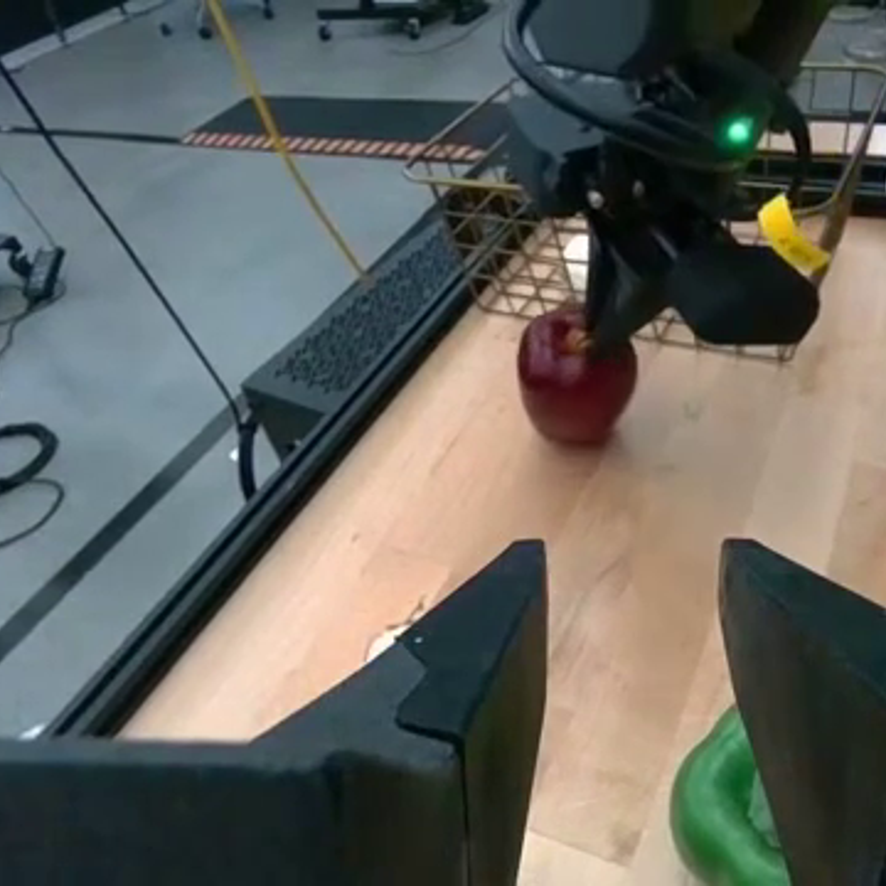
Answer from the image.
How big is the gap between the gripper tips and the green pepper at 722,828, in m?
0.181 meters
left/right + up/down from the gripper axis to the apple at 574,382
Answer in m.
0.005 meters left, 0.062 meters down
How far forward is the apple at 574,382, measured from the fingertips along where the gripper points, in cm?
33.9 centimeters
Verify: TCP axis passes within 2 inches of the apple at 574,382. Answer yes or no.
no
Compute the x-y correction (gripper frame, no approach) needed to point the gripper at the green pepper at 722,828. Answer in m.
0.041 meters right, 0.144 meters down
